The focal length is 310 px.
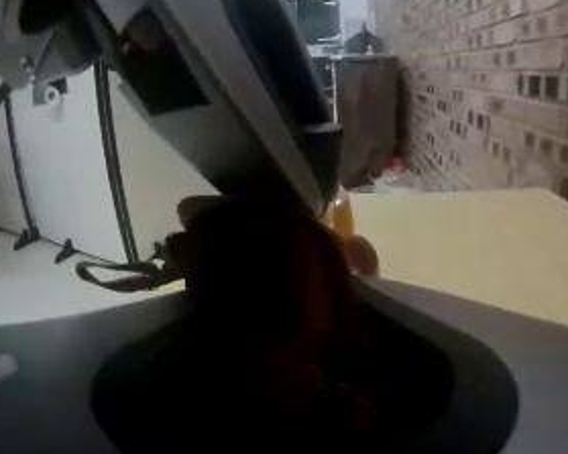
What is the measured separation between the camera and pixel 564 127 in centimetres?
40.6

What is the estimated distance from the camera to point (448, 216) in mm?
454

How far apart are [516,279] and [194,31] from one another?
0.39 metres

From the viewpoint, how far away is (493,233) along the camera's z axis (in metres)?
0.39

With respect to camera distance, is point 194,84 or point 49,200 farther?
point 49,200

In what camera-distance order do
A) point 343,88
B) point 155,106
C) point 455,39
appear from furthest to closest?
1. point 343,88
2. point 455,39
3. point 155,106

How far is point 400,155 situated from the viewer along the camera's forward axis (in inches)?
78.64

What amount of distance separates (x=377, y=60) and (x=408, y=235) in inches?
64.54

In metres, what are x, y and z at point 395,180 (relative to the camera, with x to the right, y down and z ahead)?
(0.567, -0.218, 1.495)

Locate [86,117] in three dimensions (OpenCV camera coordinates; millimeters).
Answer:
(-973, -468, 1307)

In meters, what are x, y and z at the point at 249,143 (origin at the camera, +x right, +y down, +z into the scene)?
(-0.010, -0.022, 0.080)

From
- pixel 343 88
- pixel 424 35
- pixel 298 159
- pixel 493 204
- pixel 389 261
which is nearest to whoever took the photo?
pixel 298 159

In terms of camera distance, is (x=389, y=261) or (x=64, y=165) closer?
(x=389, y=261)

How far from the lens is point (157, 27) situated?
0.06 meters

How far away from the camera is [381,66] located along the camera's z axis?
165.9cm

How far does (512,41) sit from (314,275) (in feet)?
2.56

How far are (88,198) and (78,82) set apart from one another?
2.011 feet

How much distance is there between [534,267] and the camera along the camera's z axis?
31.6cm

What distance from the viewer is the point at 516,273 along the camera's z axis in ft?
1.03

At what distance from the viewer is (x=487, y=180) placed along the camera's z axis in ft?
2.56

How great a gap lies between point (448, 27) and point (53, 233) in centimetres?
243.9

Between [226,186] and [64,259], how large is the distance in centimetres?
212.2

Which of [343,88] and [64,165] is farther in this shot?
[343,88]
